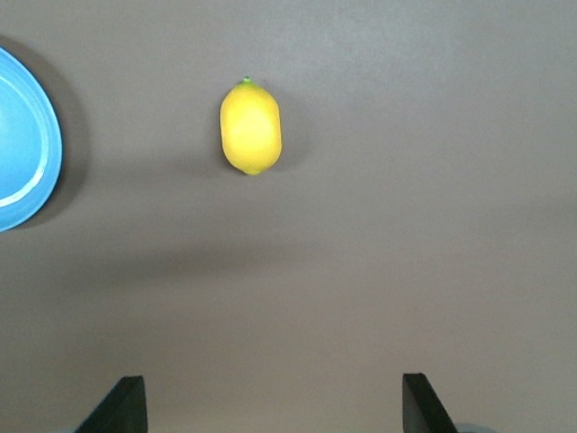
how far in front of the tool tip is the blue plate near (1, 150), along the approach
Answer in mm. Roughly 287 mm.
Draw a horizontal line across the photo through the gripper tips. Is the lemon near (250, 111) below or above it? In the photo, the lemon near (250, 111) is above the gripper tips.
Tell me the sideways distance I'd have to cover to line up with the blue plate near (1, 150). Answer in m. I'd say 0.290 m left.
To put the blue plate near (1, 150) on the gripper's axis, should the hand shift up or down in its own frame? You'd move up.
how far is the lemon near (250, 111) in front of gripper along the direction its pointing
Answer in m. The lemon near (250, 111): 0.252 m.
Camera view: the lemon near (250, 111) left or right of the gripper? left
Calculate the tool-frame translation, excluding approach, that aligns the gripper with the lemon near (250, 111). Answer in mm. It's 36 mm left and 132 mm up.
